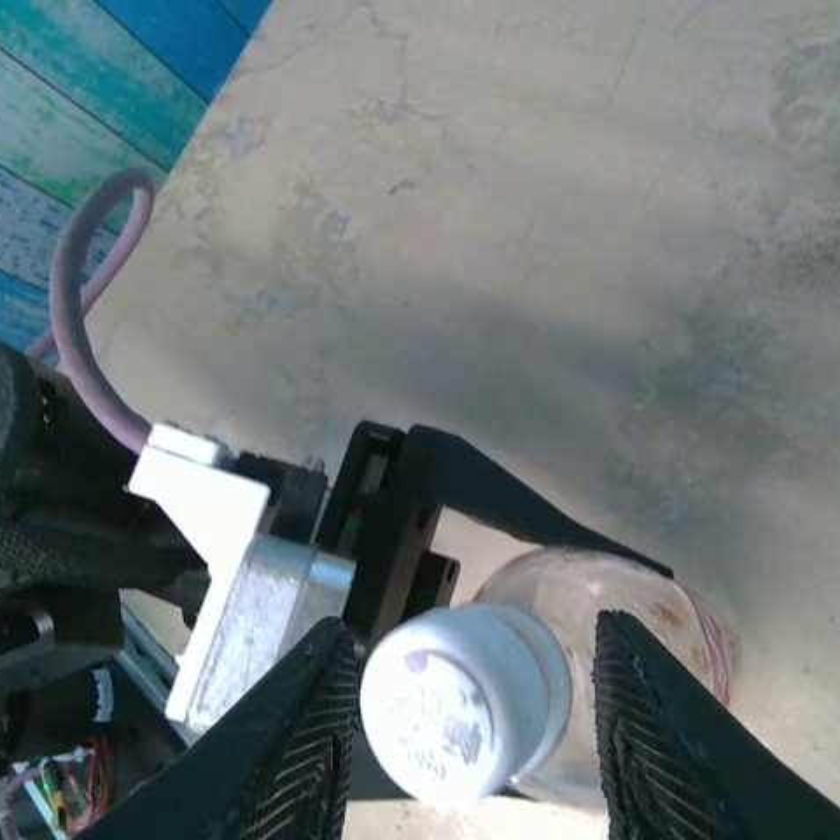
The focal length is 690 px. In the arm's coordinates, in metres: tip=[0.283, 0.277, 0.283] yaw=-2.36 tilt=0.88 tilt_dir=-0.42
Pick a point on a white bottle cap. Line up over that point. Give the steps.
White bottle cap: at (466, 700)
Spot straight below the gripper: (533, 648)
Offset right in the picture ≈ -0.008 m
Offset up in the picture ≈ -0.009 m
Picture right, in the arm's axes = (cos(yaw), sin(yaw)) = (cos(-2.36), sin(-2.36)) = (-0.710, -0.704)
Picture up, in the arm's axes = (-sin(yaw), cos(yaw)) = (0.704, -0.710)
Move = offset right · picture right + offset up · picture up = -0.008 · (-0.710, -0.704) + (-0.009) · (0.704, -0.710) = (-0.001, 0.012) m
New position = tip + move = (0.283, 0.277) + (-0.001, 0.012) = (0.282, 0.289) m
Length of the move = √((-0.001)² + 0.012²) = 0.012 m
Lined up to begin with (within 0.02 m)? 0.012 < 0.02, so yes
